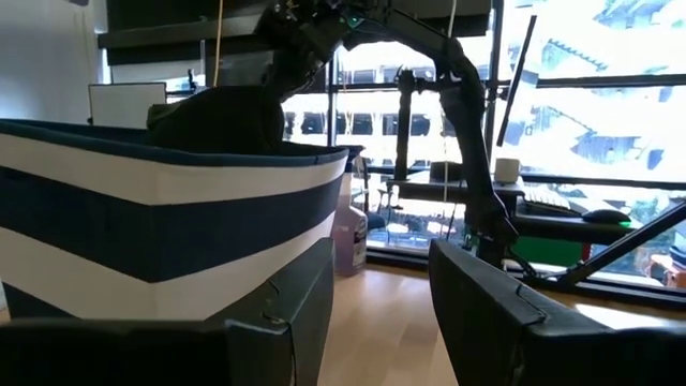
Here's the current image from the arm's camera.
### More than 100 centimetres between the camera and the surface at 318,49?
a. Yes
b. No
b.

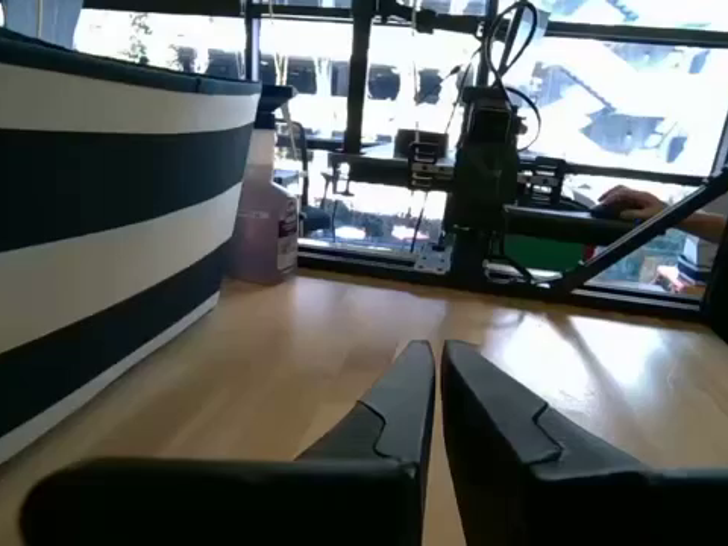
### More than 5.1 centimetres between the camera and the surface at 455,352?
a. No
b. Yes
b.

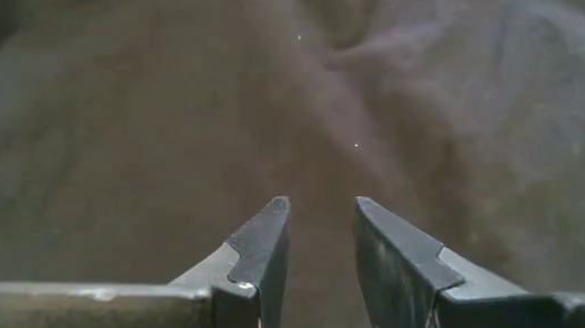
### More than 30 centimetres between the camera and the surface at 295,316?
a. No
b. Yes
a.

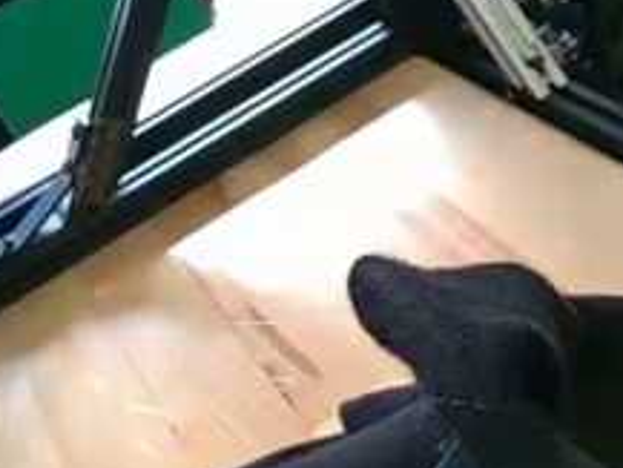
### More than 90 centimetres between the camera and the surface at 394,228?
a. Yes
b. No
b.

